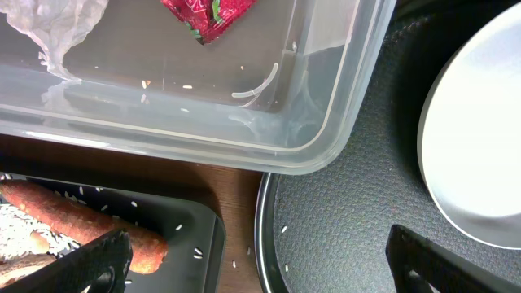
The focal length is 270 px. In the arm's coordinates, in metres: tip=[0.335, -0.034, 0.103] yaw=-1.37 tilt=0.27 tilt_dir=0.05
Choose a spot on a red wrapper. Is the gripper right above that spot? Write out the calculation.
Red wrapper: at (208, 15)
Spot straight below the gripper: (253, 165)
Gap right in the image ≈ -0.028 m
Gap up in the image ≈ 0.101 m
Image right, in the arm's axes = (cos(yaw), sin(yaw)) = (cos(-1.37), sin(-1.37)) = (0.199, -0.980)
Image up, in the arm's axes = (-sin(yaw), cos(yaw)) = (0.980, 0.199)
Move = gap right × image right + gap up × image up = -0.028 × (0.199, -0.980) + 0.101 × (0.980, 0.199) = (0.093, 0.048) m
Target = tip + move = (0.335, -0.034) + (0.093, 0.048) = (0.428, 0.014) m
Distance to move = √(0.093² + 0.048²) = 0.105 m
Lined up (within 0.02 m)? 0.105 ≥ 0.02, so no
